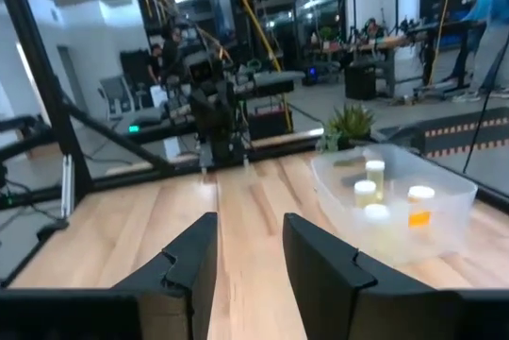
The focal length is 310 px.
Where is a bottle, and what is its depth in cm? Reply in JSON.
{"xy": [364, 185], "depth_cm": 40.9}
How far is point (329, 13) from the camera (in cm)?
459.8
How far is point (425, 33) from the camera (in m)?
4.115
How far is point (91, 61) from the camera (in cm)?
450.8
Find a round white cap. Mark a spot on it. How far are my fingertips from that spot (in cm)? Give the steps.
Where the fingertips would meet: at (254, 224), depth ≈ 10.9 cm
Round white cap: at (376, 212), depth ≈ 34.2 cm
Forward = object depth - fingertip depth = 34.2 - 10.9 = 23.3 cm
Right of the fingertips ≈ 16.0 cm
Down from the fingertips ≈ 2.7 cm
Straight-line distance = sqrt(forward^2 + right^2 + down^2) = sqrt(23.3^2 + 16.0^2 + 2.7^2) = 28.4 cm
